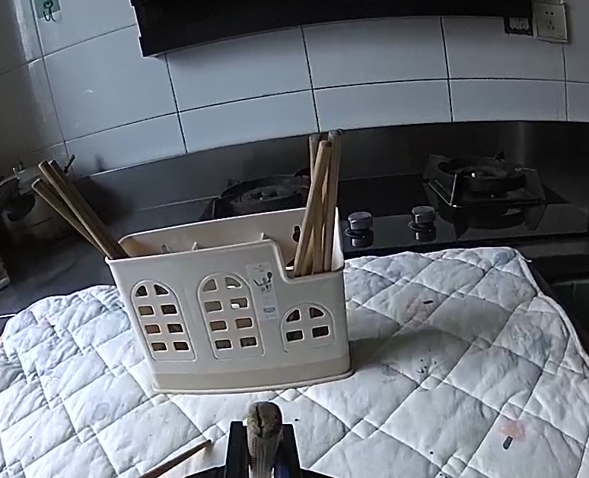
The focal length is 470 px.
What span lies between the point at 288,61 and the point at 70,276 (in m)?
0.689

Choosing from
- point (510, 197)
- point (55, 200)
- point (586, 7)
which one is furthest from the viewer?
point (586, 7)

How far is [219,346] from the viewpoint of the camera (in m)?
0.398

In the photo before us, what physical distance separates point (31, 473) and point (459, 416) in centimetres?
37.2

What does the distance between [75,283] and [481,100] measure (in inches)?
39.61

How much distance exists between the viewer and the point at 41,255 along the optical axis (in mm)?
978

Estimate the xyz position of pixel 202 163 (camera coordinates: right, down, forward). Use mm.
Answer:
(-223, -193, 1143)

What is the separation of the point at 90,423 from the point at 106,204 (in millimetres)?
892

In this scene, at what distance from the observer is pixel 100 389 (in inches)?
17.10

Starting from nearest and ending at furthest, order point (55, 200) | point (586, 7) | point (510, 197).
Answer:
point (55, 200)
point (510, 197)
point (586, 7)

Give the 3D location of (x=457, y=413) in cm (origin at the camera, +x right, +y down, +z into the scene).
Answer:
(13.5, 13.6, 34.5)

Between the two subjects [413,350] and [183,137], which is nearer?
[413,350]

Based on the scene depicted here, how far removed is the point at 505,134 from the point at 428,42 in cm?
29.3

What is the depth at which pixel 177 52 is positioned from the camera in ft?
3.494

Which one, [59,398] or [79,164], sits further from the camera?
[79,164]

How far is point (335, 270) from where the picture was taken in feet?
1.233

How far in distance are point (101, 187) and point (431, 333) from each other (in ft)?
3.244

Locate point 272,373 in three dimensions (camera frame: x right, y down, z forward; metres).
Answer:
(-0.020, 0.120, 0.407)

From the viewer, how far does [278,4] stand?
95.6 cm

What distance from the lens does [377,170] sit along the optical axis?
1.130m

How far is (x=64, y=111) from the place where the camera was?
3.667 ft

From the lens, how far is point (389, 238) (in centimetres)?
76.6

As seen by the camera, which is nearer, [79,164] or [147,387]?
[147,387]
